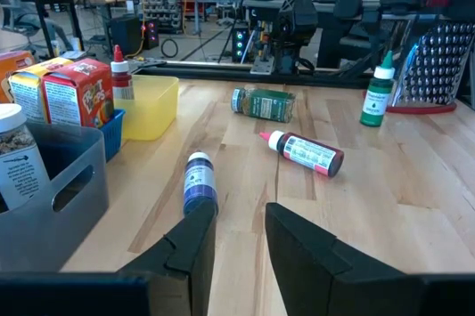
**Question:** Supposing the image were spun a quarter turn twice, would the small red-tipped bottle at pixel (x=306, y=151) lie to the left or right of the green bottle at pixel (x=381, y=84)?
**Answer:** Right

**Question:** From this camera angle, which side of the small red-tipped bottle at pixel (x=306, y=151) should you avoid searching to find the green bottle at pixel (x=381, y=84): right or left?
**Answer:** Left

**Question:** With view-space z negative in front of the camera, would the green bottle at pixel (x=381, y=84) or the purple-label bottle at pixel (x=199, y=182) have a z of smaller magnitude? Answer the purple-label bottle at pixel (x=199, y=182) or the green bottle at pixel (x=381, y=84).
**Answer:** The purple-label bottle

